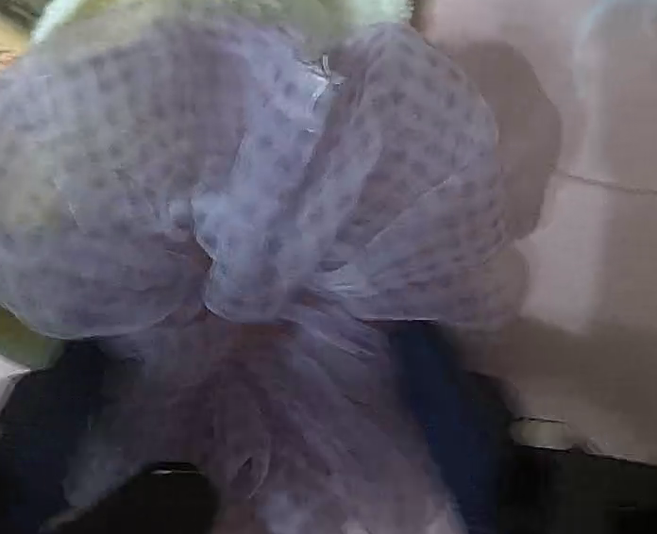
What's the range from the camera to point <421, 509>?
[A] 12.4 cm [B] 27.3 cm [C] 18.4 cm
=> [A]
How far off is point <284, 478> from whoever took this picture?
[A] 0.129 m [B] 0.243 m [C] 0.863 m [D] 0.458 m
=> [A]
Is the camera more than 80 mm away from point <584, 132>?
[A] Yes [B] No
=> [A]
